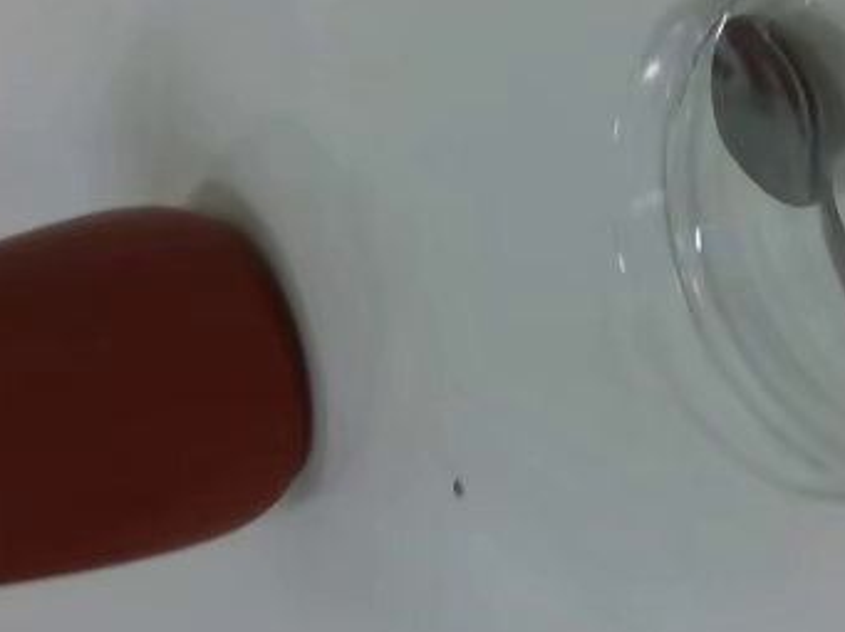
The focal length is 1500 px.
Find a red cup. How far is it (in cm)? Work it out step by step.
Position in the image: (115, 382)
Opposite edges: (55, 223), (146, 555)
Apparent size = sqrt((146 - 55)^2 + (555 - 223)^2) = 344 px
True size: about 8.7 cm
Distance = focal length * true size / apparent size = 1500 * 8.7 / 344 = 37.9 cm
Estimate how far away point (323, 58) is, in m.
0.341
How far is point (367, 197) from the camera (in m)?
0.339
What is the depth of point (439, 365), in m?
0.331
